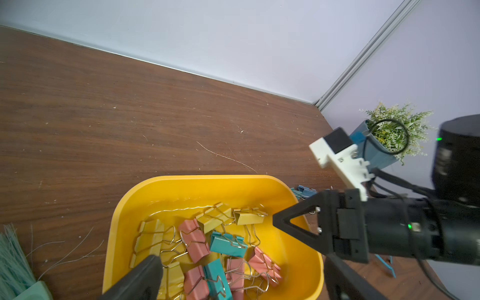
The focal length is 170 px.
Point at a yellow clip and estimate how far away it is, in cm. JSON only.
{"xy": [217, 214], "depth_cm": 26.2}
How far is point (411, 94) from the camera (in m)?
0.51
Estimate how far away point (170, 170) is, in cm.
28.6
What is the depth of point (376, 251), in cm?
17.2
